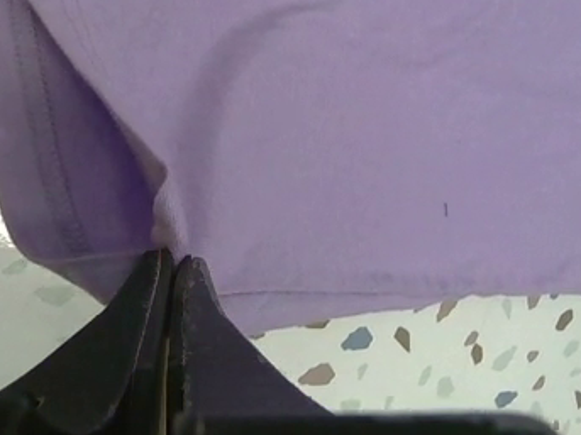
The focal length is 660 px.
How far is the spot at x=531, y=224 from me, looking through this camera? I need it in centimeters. Around 37.6 cm
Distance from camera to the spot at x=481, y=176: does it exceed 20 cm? Yes
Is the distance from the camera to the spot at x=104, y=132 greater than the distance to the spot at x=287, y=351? No
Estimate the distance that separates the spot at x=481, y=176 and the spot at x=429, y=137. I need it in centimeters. Around 4.5 cm
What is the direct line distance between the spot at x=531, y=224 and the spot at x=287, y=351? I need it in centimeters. Around 15.8 cm
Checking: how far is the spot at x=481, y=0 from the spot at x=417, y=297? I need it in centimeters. Around 14.4 cm
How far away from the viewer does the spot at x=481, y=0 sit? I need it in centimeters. Around 30.7 cm
